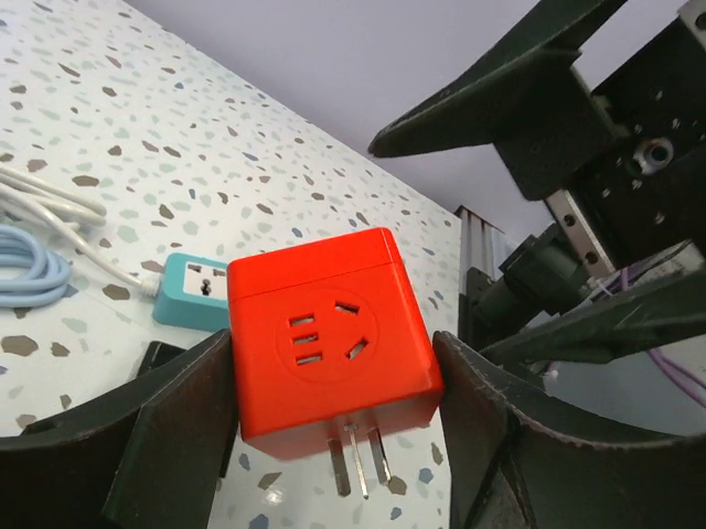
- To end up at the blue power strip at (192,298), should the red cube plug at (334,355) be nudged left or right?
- left
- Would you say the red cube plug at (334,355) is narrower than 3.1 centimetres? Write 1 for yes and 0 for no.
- 0
